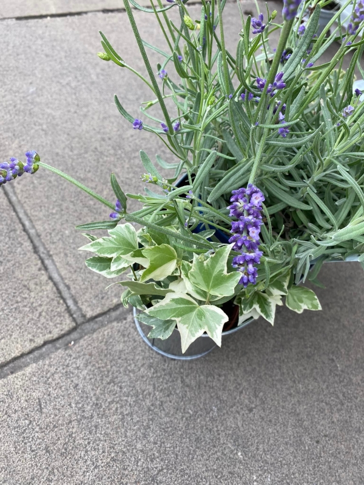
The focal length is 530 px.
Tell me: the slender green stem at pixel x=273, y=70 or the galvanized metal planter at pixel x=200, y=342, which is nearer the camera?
the slender green stem
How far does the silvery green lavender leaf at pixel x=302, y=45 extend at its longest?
approximately 5.4 cm
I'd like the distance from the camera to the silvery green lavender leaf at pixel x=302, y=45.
approximately 35.1 cm
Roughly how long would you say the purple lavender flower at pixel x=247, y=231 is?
approximately 6.7 cm
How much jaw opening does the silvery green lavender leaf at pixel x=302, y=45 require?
approximately 0.7 cm
